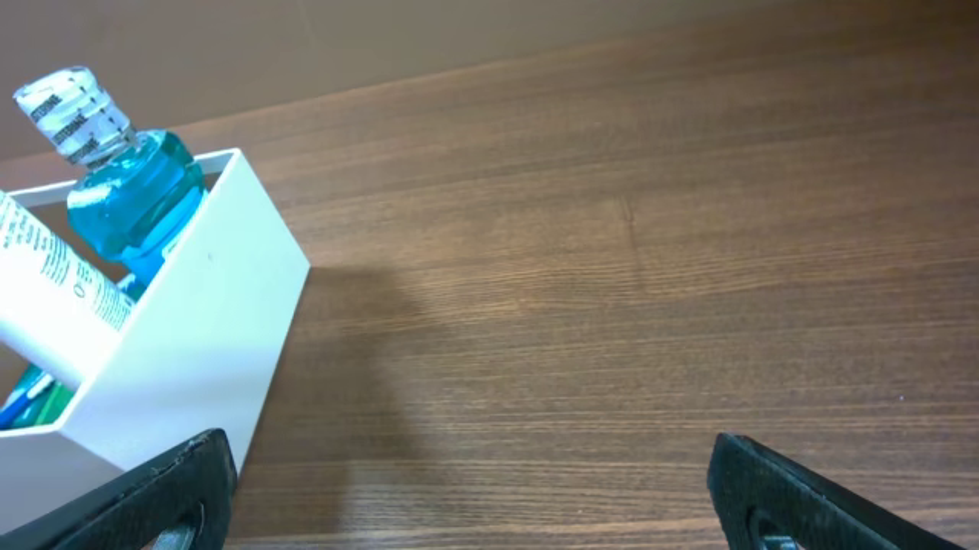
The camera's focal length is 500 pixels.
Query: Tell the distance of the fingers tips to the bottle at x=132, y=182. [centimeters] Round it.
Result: 23 cm.
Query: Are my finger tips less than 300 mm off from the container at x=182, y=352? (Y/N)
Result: Y.
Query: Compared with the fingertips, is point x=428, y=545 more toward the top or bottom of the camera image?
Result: Bottom.
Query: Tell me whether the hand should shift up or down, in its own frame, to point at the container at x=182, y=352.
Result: Down.
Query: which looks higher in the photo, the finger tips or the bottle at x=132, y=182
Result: The bottle at x=132, y=182.
